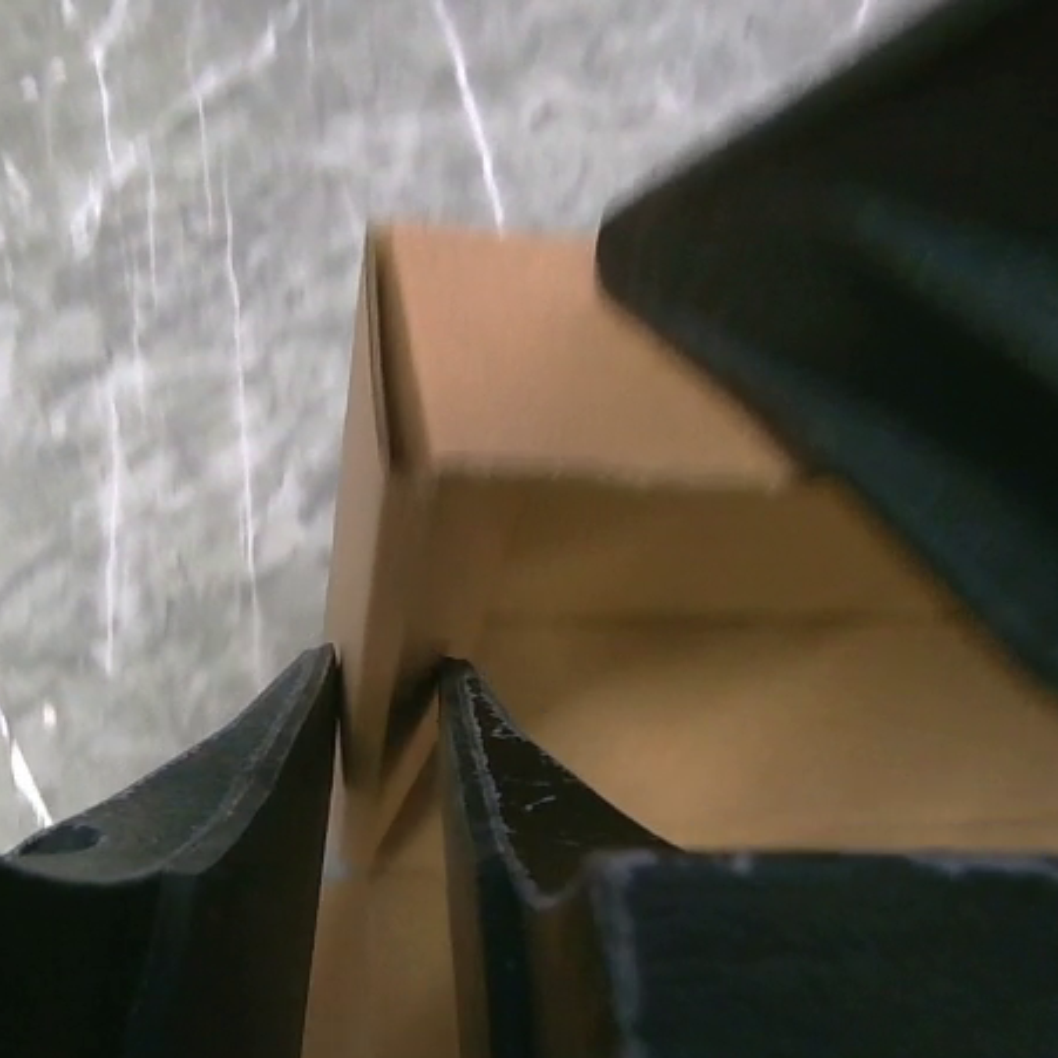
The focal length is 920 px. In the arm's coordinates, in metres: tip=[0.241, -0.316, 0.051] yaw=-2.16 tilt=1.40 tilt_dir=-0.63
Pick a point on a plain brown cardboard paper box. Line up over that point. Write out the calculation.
Plain brown cardboard paper box: at (507, 421)
Where the gripper would land: (387, 678)
Error right in the picture ≈ 0.003 m
Error up in the picture ≈ 0.008 m
Picture right, in the arm's axes = (cos(yaw), sin(yaw)) = (cos(-2.16), sin(-2.16)) = (-0.556, -0.831)
Picture up, in the arm's axes = (-sin(yaw), cos(yaw)) = (0.831, -0.556)
Move = error right × picture right + error up × picture up = 0.003 × (-0.556, -0.831) + 0.008 × (0.831, -0.556) = (0.005, -0.007) m
Target = tip + move = (0.241, -0.316) + (0.005, -0.007) = (0.246, -0.323) m
Length of the move = √(0.005² + (-0.007)²) = 0.009 m
Lined up before the move (within 0.02 m)? 0.009 < 0.02, so yes
